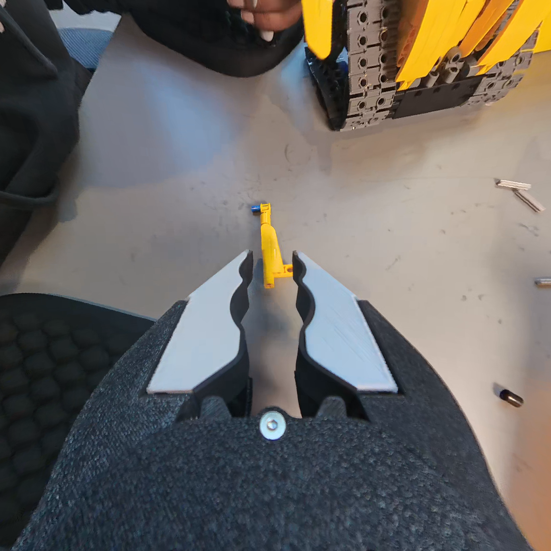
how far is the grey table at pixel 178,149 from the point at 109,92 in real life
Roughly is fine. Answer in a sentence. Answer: The distance of the point at 109,92 from the grey table at pixel 178,149 is about 4 inches.
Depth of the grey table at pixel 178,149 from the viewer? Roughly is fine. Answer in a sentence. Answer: Seen from the camera, the grey table at pixel 178,149 lies at a depth of 8 inches.
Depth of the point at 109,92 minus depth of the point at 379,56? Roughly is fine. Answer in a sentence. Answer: The distance from the camera to the point at 109,92 exceeds that to the point at 379,56 by 3 inches.
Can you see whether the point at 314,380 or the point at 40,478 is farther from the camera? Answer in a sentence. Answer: Of the point at 314,380 and the point at 40,478, the one sitting further away is the point at 40,478.
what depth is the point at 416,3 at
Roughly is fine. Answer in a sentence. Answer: The range from the camera to the point at 416,3 is 6 inches.
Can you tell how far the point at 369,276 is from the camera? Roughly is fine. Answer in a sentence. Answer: The point at 369,276 has a depth from the camera of 7 inches.
